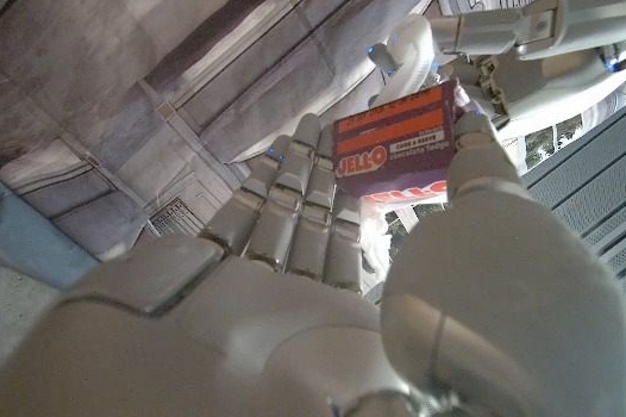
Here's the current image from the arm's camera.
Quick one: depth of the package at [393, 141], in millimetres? approx. 118 millimetres
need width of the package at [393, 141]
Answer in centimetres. approx. 5.2 centimetres
